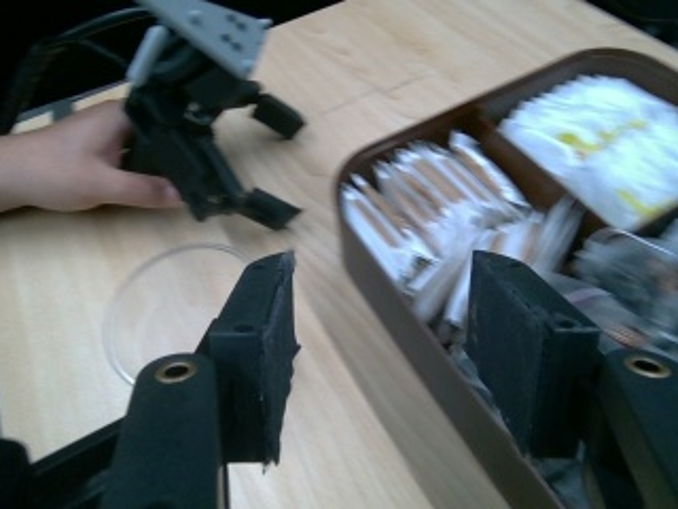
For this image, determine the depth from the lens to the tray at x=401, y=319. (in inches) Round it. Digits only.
10
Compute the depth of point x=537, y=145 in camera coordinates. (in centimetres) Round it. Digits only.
32
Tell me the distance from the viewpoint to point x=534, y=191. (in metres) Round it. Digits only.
0.29
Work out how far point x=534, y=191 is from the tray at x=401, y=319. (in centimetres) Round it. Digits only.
12
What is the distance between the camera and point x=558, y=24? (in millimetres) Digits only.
452
